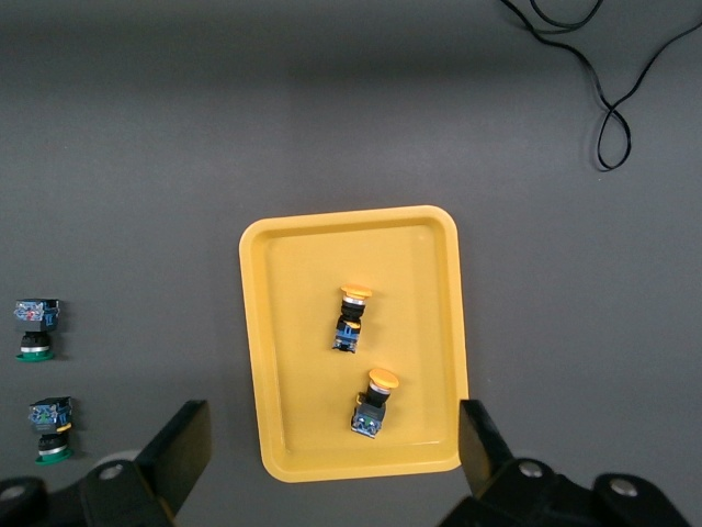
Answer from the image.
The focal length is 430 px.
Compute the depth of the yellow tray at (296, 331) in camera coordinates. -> 552 millimetres.
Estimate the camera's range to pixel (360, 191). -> 541 millimetres.
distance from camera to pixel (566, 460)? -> 558 millimetres.
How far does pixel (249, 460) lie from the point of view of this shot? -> 569 millimetres.
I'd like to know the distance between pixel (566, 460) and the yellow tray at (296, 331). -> 396 millimetres.
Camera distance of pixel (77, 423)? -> 574 millimetres.
